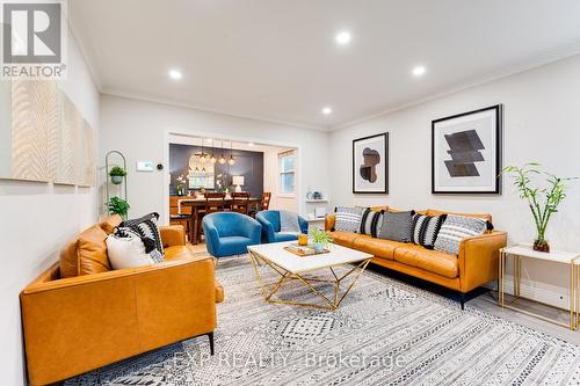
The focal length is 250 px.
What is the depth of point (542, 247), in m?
2.486
